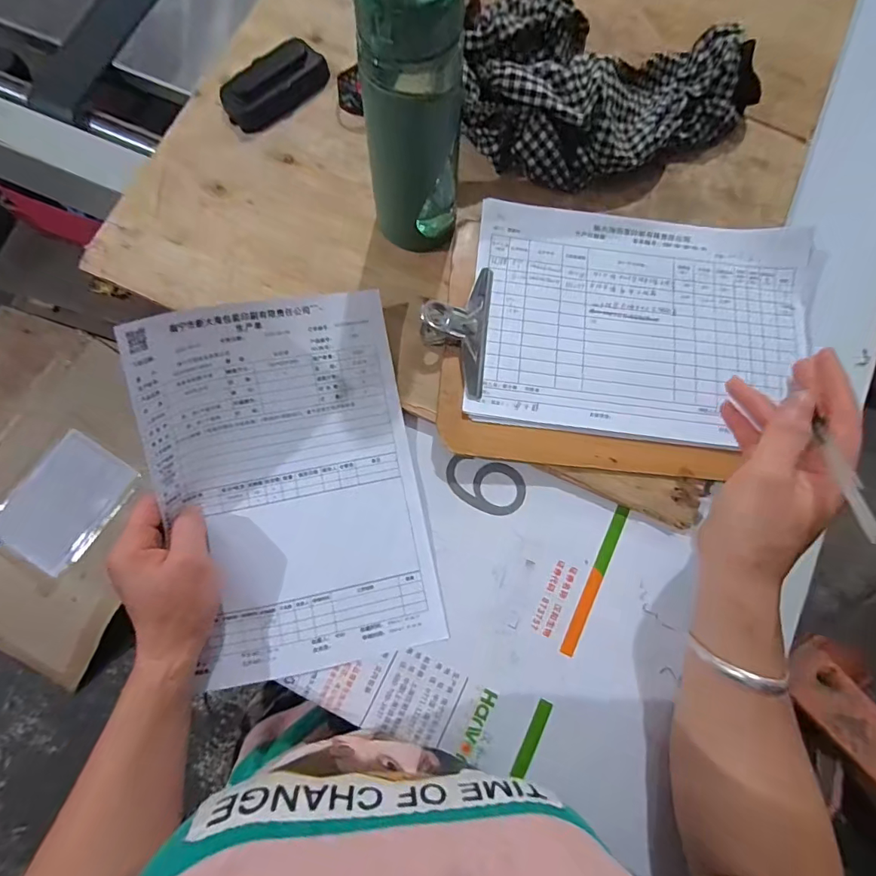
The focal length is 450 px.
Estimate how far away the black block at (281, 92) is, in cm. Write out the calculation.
Edge pixels: (230, 123), (321, 54)
Real size ≈ 11.1 cm
Size in the image = √((321 - 230)² + (123 - 54)²) = 114 px
Depth = focal length · real size / size in the image = 450 · 11.1 / 114 = 43.8 cm
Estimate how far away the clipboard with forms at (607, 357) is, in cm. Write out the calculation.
Edge pixels: (449, 302), (807, 334)
Real size ≈ 31.4 cm
Size in the image = √((807 - 449)² + (334 - 302)²) = 359 px
Depth = focal length · real size / size in the image = 450 · 31.4 / 359 = 39.4 cm
